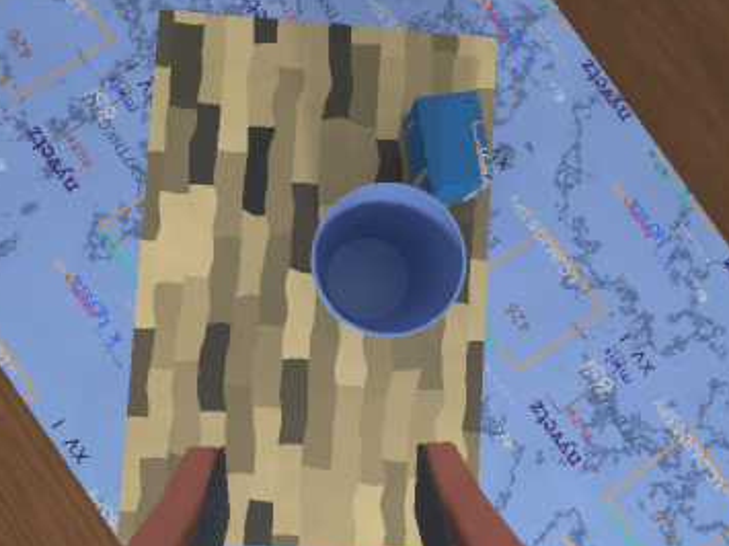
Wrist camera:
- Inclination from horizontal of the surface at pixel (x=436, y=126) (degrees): 0°
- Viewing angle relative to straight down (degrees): 9°
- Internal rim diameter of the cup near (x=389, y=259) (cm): 8.4 cm
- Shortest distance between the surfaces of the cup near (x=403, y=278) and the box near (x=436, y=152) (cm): 2.6 cm
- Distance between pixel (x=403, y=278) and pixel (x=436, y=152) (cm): 9.4 cm
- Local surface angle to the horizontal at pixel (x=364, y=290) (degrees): 0°
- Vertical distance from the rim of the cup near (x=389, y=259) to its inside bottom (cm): 10.2 cm
